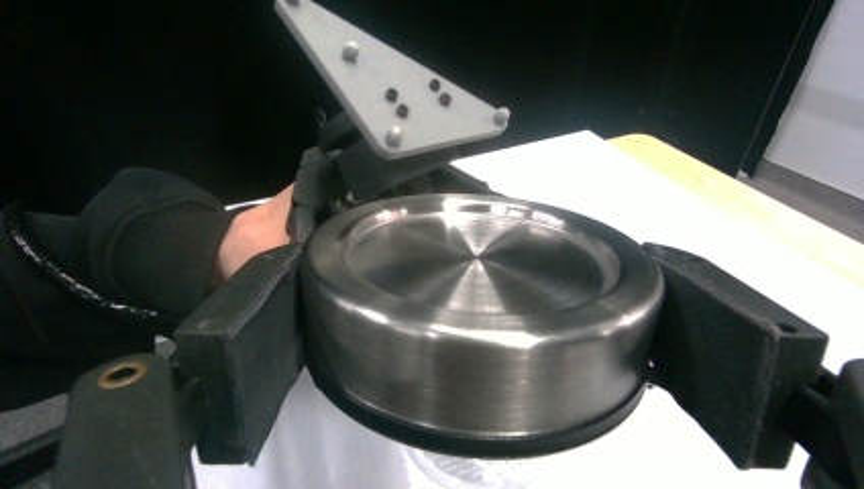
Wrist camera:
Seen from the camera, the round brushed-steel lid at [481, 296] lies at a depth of 0.08m.
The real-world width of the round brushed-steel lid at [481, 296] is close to 0.06m.
